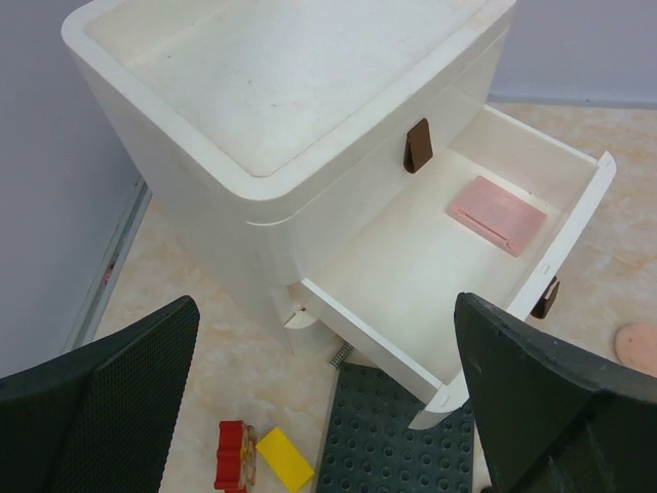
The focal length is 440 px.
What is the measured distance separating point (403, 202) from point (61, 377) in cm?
37.5

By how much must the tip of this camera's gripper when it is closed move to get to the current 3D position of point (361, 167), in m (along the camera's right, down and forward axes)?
(0.022, -0.068, 0.127)

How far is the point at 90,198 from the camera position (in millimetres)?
535

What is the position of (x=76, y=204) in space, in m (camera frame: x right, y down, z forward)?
(-0.293, -0.048, 0.509)

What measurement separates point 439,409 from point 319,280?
0.503ft

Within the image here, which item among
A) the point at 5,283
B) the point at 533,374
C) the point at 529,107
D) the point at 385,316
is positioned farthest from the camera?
the point at 529,107

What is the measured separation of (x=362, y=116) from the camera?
0.259 m

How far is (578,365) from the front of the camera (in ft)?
0.285

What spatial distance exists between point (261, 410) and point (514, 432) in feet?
1.144

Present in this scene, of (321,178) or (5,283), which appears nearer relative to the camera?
(321,178)

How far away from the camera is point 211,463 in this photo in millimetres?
393

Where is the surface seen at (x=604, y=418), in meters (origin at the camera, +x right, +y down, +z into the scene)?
(0.044, 0.027, 0.070)

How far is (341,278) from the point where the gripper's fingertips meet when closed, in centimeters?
23.7

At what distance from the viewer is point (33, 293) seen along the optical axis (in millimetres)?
457

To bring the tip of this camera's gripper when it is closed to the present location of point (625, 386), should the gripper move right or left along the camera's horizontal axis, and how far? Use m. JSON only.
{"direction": "right", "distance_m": 0.050}

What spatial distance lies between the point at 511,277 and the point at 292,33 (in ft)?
0.869

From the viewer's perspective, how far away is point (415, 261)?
0.394 meters

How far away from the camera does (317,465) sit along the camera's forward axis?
38.8 centimetres

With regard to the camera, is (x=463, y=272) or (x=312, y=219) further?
(x=463, y=272)

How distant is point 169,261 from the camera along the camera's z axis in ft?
1.665

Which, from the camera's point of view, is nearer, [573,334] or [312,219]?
[312,219]

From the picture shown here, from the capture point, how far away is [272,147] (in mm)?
263

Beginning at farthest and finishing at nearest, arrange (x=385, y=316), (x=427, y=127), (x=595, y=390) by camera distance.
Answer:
1. (x=385, y=316)
2. (x=427, y=127)
3. (x=595, y=390)

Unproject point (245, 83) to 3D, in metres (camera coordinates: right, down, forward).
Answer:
(-0.055, -0.109, 0.294)

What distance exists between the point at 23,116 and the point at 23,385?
452 mm

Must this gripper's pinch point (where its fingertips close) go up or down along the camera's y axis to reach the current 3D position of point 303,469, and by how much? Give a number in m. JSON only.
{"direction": "down", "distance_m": 0.165}

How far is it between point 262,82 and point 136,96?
0.081 m
